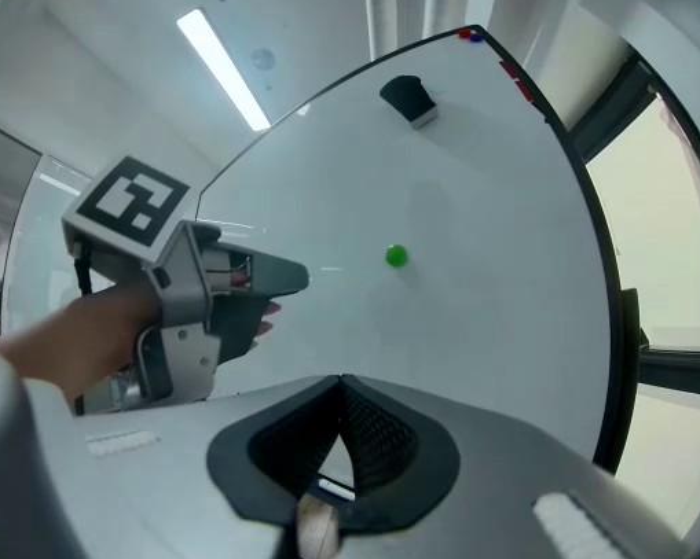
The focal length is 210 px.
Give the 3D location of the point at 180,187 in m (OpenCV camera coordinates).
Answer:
(-0.106, -0.058, 0.101)

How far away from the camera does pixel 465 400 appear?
22.3cm

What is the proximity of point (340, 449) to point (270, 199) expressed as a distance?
1.826 feet

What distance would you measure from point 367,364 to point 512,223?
27.4 cm

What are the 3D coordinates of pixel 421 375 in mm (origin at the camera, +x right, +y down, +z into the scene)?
(95, 128, 256)

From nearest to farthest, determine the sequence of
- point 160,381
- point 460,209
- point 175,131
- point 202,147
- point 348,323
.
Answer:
point 160,381, point 460,209, point 348,323, point 175,131, point 202,147

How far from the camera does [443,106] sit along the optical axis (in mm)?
270

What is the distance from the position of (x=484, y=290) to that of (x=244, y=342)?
10.74 inches

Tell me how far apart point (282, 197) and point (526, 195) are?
460mm

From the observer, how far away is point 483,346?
22.2 cm

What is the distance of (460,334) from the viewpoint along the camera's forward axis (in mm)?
239

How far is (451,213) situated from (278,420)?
28.9cm

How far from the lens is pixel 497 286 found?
0.221 m

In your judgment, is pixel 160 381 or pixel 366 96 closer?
pixel 160 381

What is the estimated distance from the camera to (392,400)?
7.7cm

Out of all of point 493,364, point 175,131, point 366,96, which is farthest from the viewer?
point 175,131

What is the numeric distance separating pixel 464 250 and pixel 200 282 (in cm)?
27.4

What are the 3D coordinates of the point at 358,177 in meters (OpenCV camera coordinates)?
(0.016, -0.180, 0.344)

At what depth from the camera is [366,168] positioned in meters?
0.338

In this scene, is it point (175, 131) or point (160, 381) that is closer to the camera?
point (160, 381)

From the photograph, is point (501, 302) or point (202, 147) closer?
point (501, 302)

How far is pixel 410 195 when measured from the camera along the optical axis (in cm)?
29.1

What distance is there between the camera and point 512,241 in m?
0.215
